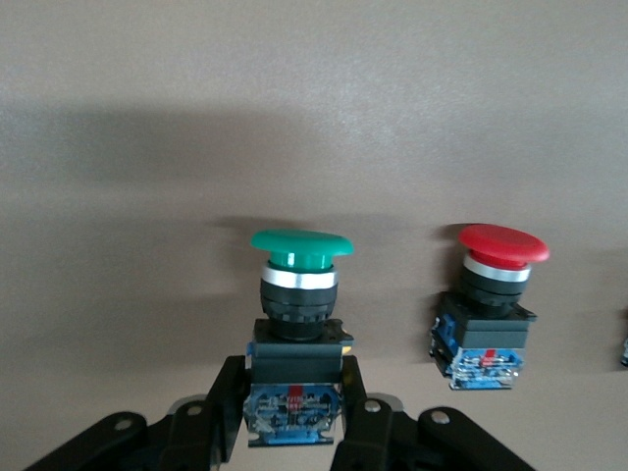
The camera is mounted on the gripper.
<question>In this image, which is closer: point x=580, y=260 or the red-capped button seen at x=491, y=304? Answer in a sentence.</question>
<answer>Depth-wise, of point x=580, y=260 and the red-capped button seen at x=491, y=304, the nearer is the red-capped button seen at x=491, y=304.</answer>
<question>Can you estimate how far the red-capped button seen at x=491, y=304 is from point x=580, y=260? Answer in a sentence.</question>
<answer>distance from point x=580, y=260 to the red-capped button seen at x=491, y=304 is roughly 70mm</answer>
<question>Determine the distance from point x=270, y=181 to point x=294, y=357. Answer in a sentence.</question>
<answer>The straight-line distance between point x=270, y=181 and point x=294, y=357 is 75mm.</answer>
